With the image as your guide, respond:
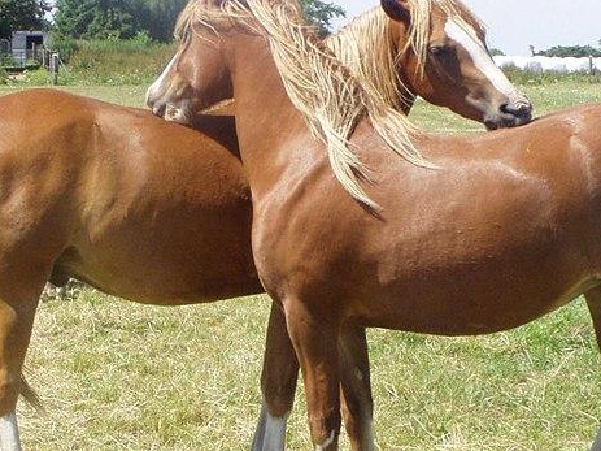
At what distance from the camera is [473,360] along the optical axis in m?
5.81

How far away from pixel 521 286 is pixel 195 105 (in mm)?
1645

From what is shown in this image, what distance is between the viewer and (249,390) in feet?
18.1

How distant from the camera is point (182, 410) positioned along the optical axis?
5220 millimetres

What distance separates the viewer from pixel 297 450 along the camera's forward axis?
4.82 metres

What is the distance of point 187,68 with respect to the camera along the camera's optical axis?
4.19 m

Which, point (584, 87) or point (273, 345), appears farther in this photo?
point (584, 87)

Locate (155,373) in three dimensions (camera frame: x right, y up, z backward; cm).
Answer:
(-88, -90, -586)

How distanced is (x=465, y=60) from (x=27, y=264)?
6.57ft

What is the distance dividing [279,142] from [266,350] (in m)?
0.99

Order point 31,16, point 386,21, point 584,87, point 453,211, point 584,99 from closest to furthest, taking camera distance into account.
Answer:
point 453,211 → point 386,21 → point 584,99 → point 584,87 → point 31,16

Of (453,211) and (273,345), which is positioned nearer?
(453,211)

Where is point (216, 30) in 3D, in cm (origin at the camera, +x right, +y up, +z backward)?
(-36, 84, -413)

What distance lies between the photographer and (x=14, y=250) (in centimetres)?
401

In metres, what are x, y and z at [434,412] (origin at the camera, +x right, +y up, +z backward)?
(0.71, -1.00, -5.11)

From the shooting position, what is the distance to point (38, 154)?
159 inches

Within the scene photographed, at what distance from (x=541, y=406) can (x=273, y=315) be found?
1769 mm

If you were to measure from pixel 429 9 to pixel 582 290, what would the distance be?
4.35ft

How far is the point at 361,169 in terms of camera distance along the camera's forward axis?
144 inches

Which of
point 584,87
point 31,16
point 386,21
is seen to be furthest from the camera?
point 31,16

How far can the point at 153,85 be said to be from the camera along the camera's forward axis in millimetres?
4293

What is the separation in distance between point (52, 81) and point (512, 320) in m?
29.8
